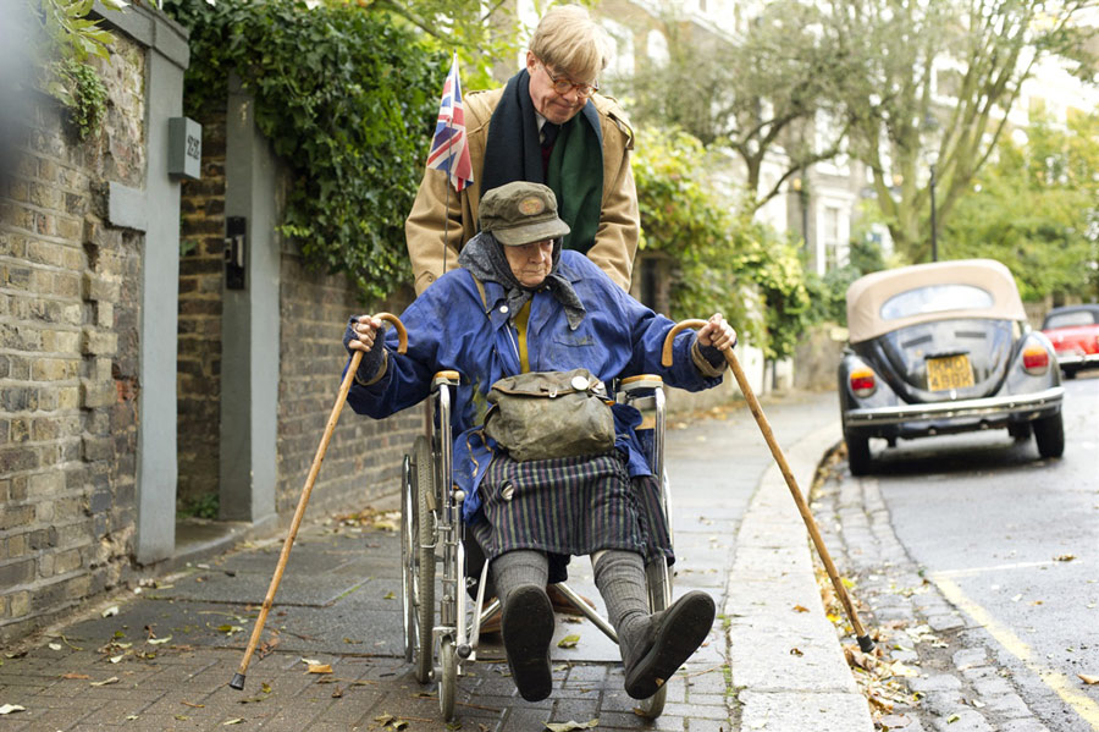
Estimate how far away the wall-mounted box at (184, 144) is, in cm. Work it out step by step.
Edges: (184, 116), (184, 179)
True span ≈ 30.3 cm
Apparent span = 179 - 116 = 63 px
Focal length ≈ 1180 px
Distance = focal length × true span / apparent span = 1180 × 30.3 / 63 = 567.5 cm
